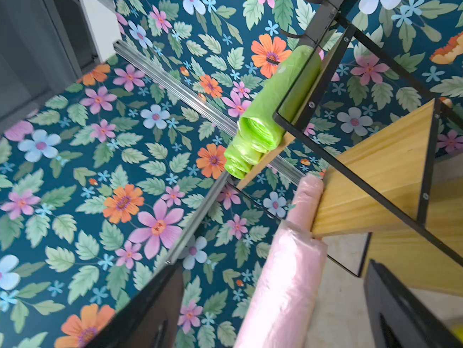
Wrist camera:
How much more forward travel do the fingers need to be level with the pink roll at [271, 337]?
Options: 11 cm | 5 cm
5 cm
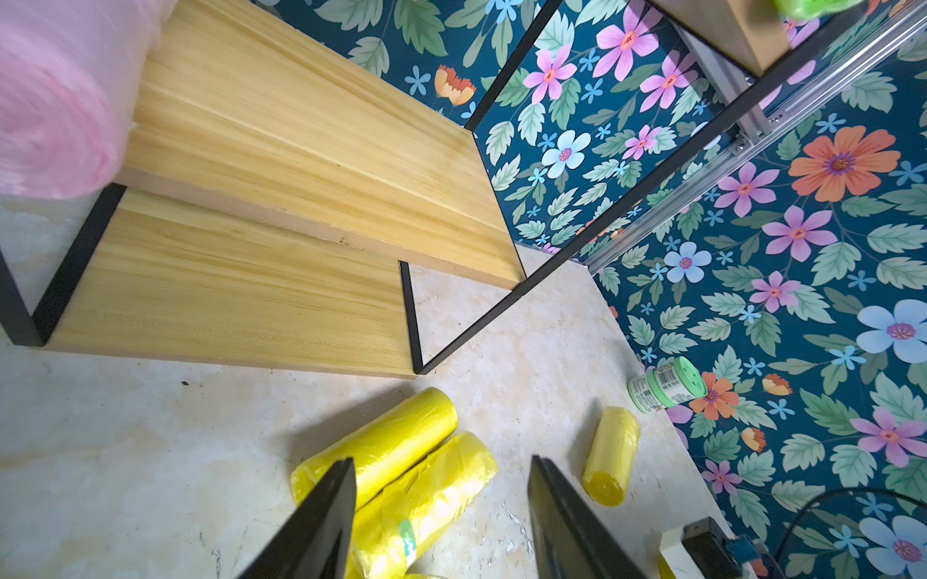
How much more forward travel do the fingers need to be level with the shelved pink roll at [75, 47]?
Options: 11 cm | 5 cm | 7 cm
5 cm
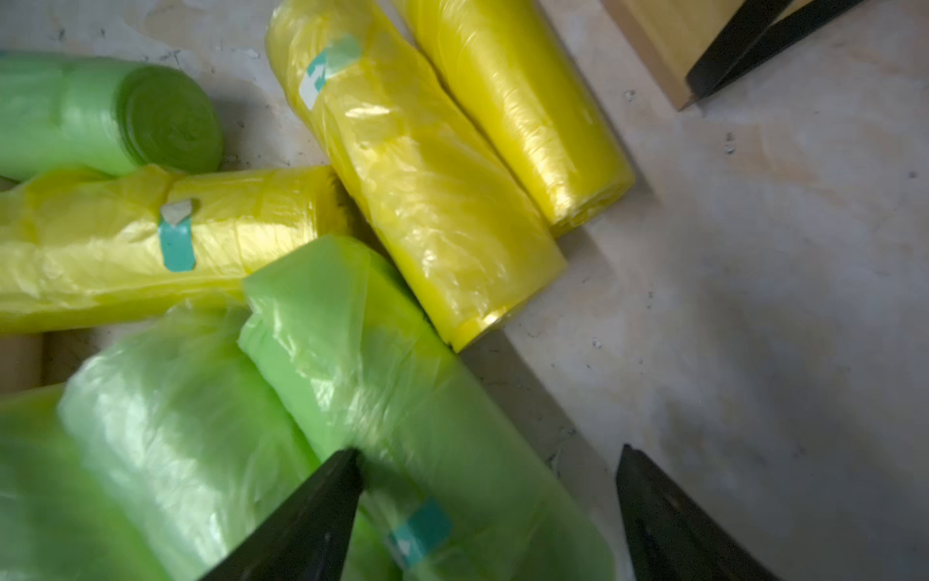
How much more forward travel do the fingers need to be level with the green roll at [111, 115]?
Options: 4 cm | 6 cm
6 cm
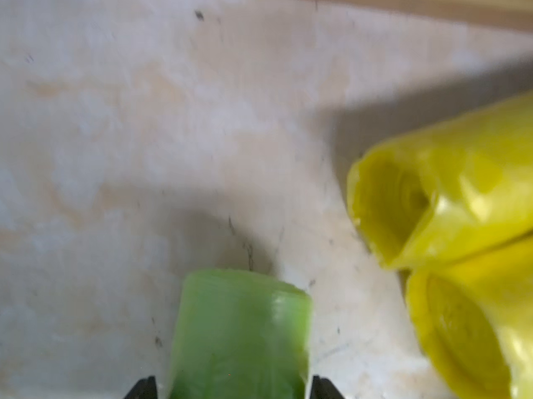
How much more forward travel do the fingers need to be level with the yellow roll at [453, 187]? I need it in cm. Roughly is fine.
2 cm
